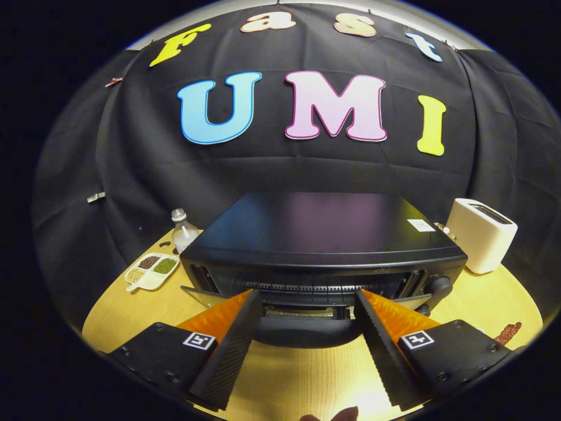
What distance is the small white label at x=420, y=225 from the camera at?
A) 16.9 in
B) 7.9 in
B) 7.9 in
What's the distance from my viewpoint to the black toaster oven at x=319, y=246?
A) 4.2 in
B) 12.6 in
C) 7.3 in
C) 7.3 in
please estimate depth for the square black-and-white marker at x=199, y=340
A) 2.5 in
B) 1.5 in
A) 2.5 in
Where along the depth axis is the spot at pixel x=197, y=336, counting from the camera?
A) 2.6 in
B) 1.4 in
A) 2.6 in
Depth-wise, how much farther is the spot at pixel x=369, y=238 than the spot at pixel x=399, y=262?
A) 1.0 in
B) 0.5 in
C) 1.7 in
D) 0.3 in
C) 1.7 in
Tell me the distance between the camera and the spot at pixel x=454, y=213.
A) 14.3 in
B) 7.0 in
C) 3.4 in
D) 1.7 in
A) 14.3 in
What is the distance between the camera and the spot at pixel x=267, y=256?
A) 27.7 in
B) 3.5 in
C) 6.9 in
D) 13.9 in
C) 6.9 in
